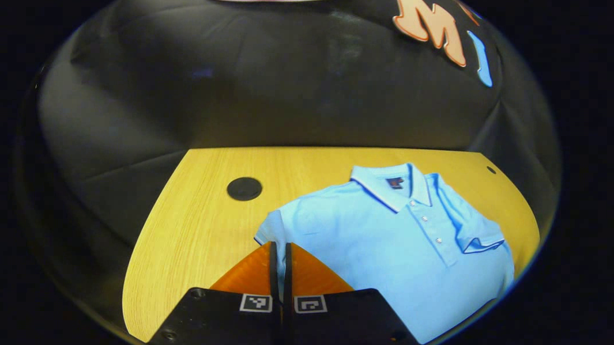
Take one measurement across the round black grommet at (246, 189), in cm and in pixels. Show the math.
Real size ≈ 5.3 cm
Edges: (226, 189), (262, 189)
Apparent size = 262 - 226 = 36 px
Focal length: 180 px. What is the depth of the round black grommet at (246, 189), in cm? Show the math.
Depth = focal length × real size / apparent size = 180 × 5.3 / 36 = 26.5 cm
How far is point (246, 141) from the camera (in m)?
0.34
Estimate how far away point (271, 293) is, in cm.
7.3
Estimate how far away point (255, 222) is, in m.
0.22
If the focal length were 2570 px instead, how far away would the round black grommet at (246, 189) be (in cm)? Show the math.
Depth = focal length × real size / apparent size = 2570 × 5.3 / 36 = 378.4 cm
